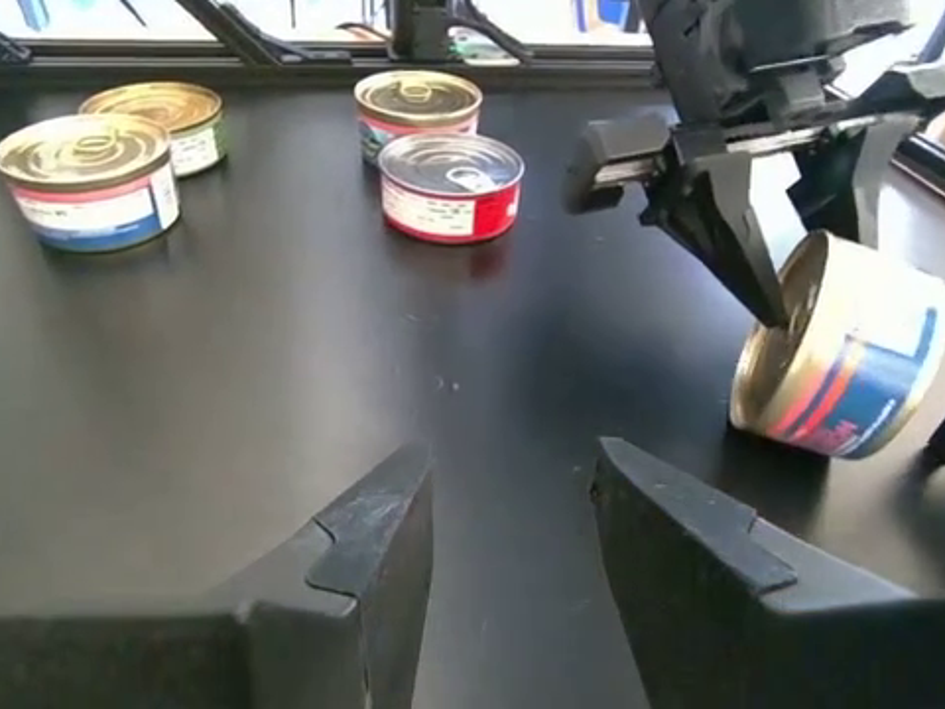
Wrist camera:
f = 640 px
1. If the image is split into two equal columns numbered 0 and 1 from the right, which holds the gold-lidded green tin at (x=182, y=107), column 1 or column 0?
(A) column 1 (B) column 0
A
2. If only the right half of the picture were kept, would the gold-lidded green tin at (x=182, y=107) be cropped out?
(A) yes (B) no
A
